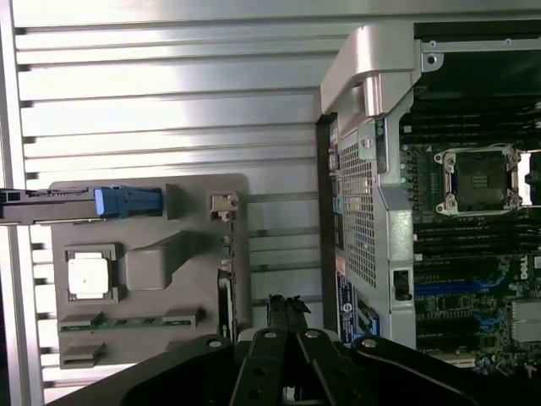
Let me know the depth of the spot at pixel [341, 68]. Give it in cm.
24.4 centimetres
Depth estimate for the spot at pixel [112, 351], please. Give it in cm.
37.2 centimetres
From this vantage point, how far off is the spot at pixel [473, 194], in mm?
365 millimetres
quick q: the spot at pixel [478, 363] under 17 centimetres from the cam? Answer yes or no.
No
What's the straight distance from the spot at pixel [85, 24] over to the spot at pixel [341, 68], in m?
0.303 metres
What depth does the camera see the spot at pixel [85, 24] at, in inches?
14.5 inches
